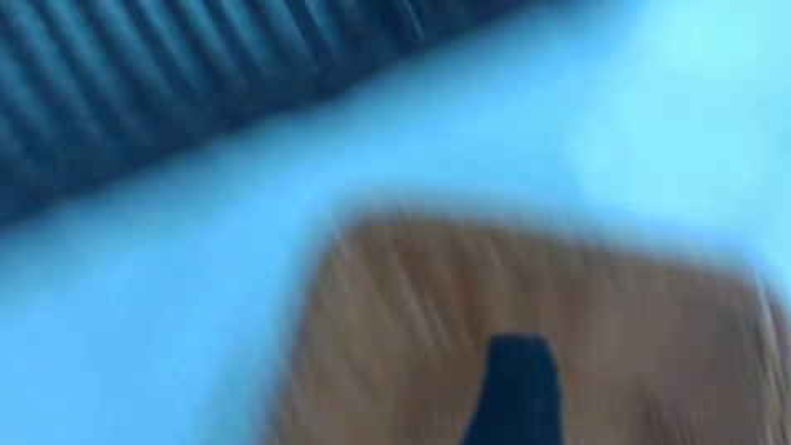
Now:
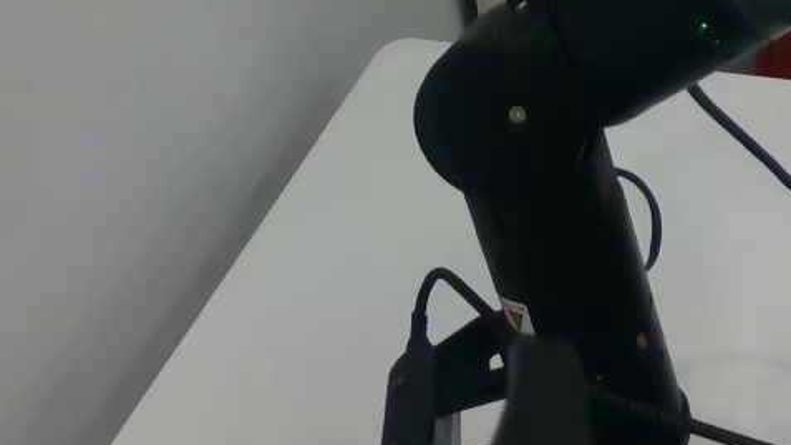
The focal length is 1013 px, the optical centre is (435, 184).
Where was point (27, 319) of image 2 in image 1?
out of view
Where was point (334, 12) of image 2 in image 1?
out of view
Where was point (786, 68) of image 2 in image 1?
out of view
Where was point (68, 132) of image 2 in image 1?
out of view
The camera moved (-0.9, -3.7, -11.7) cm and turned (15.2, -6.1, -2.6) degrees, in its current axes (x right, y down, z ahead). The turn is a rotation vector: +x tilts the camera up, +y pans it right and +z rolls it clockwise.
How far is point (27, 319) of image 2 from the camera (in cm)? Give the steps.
Same point in image 1: out of view, so can't triangulate
Depth ≈ 66.9 cm
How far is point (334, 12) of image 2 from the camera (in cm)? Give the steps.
Same point in image 1: out of view, so can't triangulate
Depth ≈ 98.3 cm
